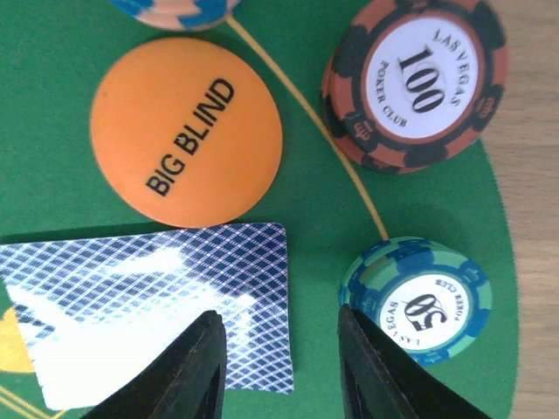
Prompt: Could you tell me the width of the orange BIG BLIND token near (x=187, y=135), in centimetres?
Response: approximately 4.8cm

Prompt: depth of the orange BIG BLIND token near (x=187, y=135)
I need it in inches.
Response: approximately 3.4in

